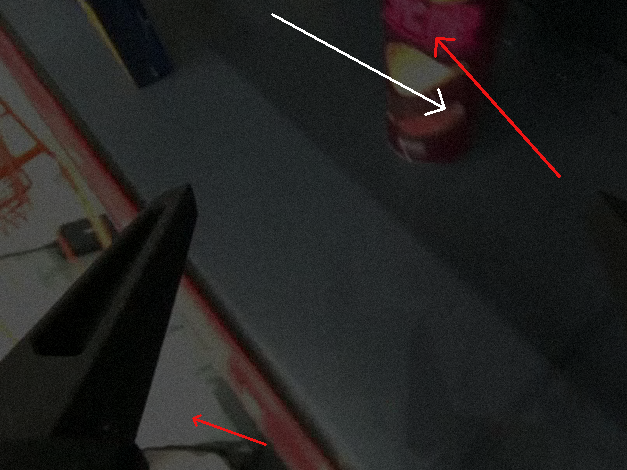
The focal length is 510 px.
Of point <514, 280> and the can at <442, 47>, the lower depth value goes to the can at <442, 47>.
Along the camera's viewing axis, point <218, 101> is 42 centimetres out.
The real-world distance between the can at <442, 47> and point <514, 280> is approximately 15 centimetres.
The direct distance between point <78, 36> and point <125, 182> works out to 19 centimetres.
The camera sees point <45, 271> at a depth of 144 centimetres.
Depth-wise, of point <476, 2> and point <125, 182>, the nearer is point <476, 2>.
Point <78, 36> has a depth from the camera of 49 centimetres.
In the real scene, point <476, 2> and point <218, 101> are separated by 24 centimetres, point to point.
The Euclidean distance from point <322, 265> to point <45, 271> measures 131 centimetres.
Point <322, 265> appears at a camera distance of 34 centimetres.
